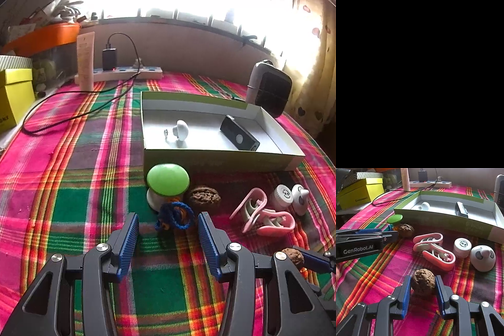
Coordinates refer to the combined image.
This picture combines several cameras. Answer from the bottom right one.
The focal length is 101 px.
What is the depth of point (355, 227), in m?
0.254
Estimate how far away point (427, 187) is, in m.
0.407
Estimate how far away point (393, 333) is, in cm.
8.6
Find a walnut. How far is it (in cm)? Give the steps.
Pixel: (423, 282)
Opposite edges: (411, 282), (435, 282)
Size in the image = 435 - 411 = 24 px
Real size ≈ 2.6 cm
Depth = focal length · real size / size in the image = 101 · 2.6 / 24 = 10.9 cm
